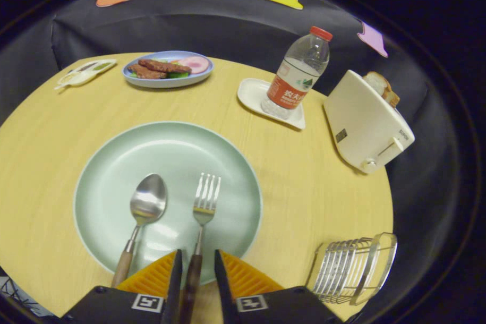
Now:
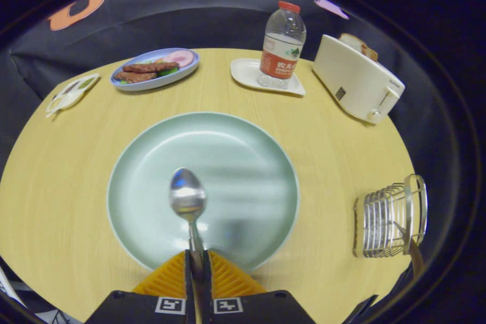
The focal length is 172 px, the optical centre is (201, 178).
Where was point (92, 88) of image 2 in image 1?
[105, 73]
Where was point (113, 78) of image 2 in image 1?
[126, 69]
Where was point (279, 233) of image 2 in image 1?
hidden
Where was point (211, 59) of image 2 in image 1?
[225, 73]
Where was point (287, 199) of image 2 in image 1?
[246, 227]
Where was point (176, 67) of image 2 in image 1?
[188, 72]
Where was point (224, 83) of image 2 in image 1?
[227, 99]
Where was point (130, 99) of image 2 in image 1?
[133, 93]
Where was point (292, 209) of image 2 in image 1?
[246, 239]
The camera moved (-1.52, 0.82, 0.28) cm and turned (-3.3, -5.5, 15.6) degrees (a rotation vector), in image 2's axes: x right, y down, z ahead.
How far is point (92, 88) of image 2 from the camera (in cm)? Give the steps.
In image 1: (105, 73)
Lens distortion: too large to triangulate
Estimated depth: about 31.8 cm
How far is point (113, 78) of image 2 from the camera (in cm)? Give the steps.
In image 1: (126, 69)
Lens distortion: too large to triangulate
Estimated depth: about 27.4 cm
